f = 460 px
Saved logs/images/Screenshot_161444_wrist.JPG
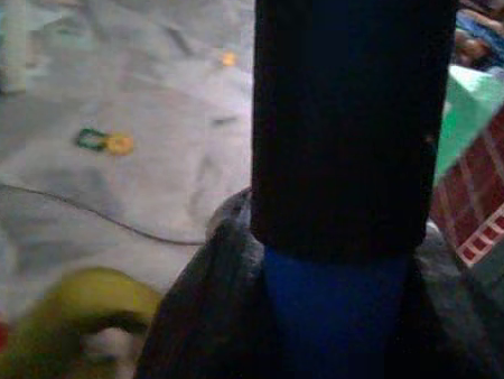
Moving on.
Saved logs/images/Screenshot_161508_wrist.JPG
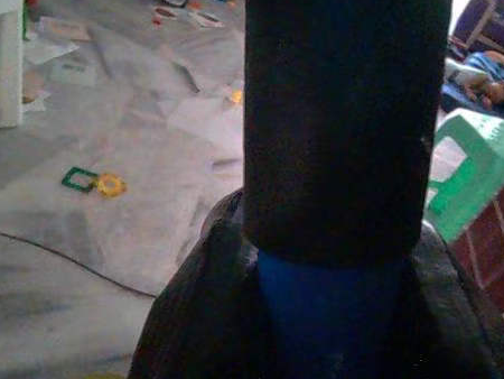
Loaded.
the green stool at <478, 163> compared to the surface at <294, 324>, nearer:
surface at <294, 324>
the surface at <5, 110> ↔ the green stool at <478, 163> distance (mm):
1199
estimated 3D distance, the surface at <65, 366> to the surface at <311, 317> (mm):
895
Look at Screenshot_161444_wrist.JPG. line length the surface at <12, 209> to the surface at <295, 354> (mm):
1062
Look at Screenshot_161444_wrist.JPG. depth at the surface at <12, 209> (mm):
993
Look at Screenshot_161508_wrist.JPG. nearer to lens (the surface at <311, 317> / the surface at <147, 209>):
surface at <311, 317>
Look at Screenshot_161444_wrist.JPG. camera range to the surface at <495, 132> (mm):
556
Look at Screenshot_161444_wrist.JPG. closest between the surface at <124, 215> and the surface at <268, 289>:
surface at <268, 289>
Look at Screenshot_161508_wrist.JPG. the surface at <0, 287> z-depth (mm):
900
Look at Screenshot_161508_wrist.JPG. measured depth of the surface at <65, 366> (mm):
834
